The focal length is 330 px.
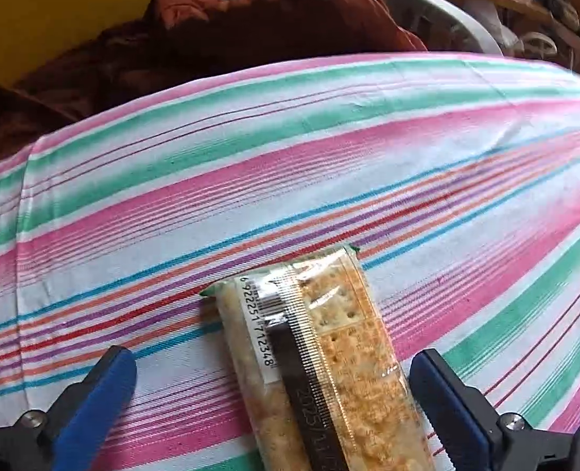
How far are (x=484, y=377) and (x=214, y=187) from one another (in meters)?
0.144

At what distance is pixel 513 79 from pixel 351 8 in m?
0.178

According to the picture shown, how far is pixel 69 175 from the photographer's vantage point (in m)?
0.145

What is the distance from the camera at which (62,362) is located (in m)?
0.097

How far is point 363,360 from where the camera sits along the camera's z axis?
0.304 feet

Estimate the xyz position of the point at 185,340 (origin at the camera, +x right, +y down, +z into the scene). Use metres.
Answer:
(-0.037, 0.038, 0.108)

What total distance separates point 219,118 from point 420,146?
11.2 centimetres

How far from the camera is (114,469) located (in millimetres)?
79

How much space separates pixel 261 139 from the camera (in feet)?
0.528

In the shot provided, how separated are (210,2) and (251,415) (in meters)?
0.495

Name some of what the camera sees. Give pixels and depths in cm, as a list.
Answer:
- striped tabletop [381, 159]: 16.0 cm
- cracker pack [323, 387]: 8.7 cm

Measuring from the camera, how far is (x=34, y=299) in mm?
108

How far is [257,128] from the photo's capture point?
0.165 meters

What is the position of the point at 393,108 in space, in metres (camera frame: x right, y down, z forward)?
(0.064, -0.079, 0.184)

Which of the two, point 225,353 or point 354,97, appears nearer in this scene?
point 225,353

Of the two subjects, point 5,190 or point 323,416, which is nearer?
point 323,416

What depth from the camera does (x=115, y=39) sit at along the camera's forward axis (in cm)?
38.3

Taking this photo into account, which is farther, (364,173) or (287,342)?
(364,173)
